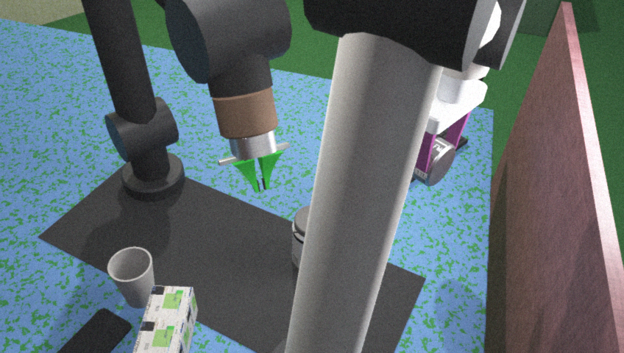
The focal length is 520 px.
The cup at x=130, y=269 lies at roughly 0.868m from the camera.
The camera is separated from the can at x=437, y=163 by 0.877m.
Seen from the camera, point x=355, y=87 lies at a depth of 0.379m.
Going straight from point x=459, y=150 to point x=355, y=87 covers 0.879m.
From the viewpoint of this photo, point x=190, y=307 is 0.815m away.
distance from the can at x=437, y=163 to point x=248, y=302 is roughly 0.401m
